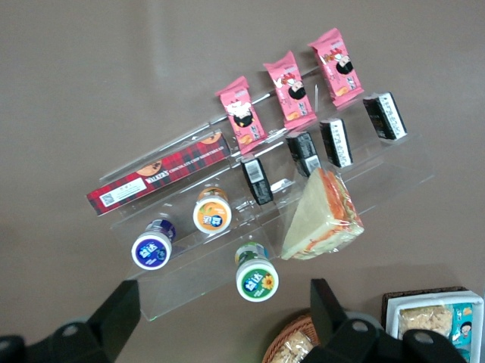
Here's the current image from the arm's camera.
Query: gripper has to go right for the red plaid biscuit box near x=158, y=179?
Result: Nope.
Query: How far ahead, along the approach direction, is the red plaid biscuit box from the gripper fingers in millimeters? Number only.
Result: 314
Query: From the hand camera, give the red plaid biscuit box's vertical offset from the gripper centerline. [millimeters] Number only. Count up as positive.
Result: +17
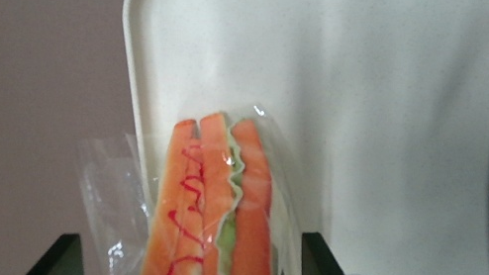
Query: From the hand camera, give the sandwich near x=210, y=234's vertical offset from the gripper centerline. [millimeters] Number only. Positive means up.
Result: +9
